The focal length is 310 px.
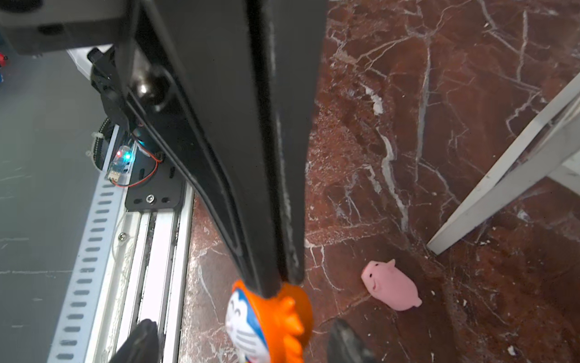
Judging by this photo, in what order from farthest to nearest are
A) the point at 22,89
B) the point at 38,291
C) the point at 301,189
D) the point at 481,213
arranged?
the point at 22,89 → the point at 38,291 → the point at 481,213 → the point at 301,189

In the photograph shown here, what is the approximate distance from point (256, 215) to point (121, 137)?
401 mm

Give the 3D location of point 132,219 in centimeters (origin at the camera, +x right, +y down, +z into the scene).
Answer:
(-19.0, 4.2, 34.6)

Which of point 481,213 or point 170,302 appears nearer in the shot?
point 481,213

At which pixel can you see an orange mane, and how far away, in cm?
(279, 336), 9.2 cm

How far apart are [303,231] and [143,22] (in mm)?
62

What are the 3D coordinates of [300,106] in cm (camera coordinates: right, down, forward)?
(0.2, -1.8, 7.7)

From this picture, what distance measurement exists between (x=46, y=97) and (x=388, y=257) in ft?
1.766

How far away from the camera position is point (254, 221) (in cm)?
7.8

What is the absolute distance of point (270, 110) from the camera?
2.94 inches

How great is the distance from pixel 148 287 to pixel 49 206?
0.176m

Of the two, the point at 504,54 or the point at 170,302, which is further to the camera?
the point at 504,54

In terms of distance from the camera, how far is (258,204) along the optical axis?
0.252 feet

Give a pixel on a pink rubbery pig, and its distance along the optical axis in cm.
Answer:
[390, 283], 30.1 cm

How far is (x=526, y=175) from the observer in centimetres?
20.7

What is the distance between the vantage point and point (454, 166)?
15.08 inches

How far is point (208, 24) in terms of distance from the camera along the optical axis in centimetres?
5.8

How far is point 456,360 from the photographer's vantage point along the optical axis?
300mm

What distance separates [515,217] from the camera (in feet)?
1.173
